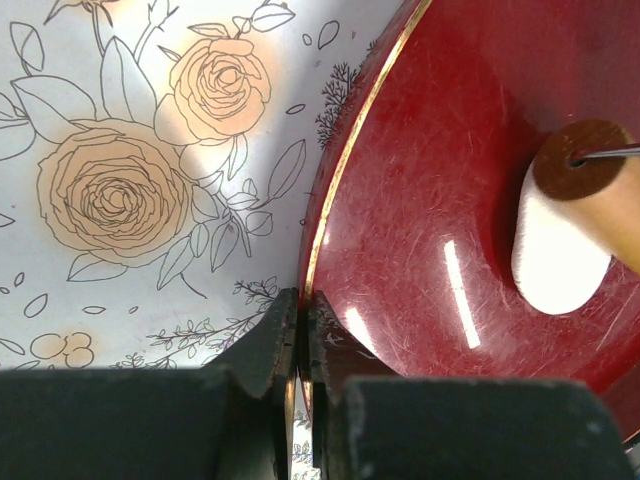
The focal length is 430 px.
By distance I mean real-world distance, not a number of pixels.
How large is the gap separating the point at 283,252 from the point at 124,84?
68 mm

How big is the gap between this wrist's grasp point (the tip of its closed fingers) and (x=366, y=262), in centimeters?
2.6

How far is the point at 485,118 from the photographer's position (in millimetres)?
148

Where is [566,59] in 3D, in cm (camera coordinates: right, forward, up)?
(8.6, 15.2, 6.3)

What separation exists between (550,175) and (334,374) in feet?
0.381

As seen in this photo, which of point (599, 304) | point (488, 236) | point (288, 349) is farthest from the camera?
point (599, 304)

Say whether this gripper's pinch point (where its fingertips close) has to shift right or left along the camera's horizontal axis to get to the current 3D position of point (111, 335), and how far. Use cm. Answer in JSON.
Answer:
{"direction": "left", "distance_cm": 5.9}

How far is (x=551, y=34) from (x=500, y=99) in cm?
2.6

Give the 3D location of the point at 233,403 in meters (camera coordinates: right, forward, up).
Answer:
(-0.008, 0.041, -0.016)

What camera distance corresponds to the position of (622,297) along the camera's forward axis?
0.214 metres

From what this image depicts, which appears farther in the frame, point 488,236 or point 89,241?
point 488,236

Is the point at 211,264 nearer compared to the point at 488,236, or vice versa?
the point at 211,264

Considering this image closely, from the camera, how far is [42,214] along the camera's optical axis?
110 millimetres

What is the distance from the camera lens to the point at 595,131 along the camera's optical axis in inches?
5.65

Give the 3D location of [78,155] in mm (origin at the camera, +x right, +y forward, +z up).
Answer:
(-62, 108, 22)

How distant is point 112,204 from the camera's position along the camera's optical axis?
11.6 cm

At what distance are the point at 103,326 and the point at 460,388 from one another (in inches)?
4.89

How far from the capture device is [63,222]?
0.113 meters

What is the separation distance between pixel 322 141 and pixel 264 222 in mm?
31

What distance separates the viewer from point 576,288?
193 mm

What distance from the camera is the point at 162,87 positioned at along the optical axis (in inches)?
4.31

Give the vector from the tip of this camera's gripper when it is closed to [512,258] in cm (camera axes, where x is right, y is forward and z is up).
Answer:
(8.4, 2.6, 1.3)

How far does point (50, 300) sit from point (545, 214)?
0.560 feet

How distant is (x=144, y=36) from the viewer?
103 mm

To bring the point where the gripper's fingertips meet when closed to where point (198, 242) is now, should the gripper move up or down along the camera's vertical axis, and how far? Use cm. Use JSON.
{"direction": "up", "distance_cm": 2.0}

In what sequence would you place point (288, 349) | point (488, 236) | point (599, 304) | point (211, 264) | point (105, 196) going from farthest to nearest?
point (599, 304)
point (488, 236)
point (211, 264)
point (105, 196)
point (288, 349)

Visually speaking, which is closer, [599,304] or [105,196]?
[105,196]
